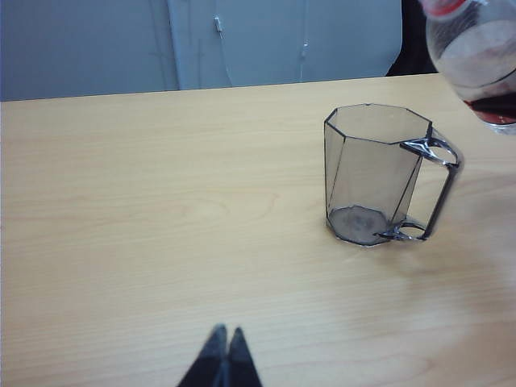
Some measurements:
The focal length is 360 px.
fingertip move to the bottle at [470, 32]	15 centimeters right, 5 centimeters up, 22 centimeters forward
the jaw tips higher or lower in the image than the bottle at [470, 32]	lower
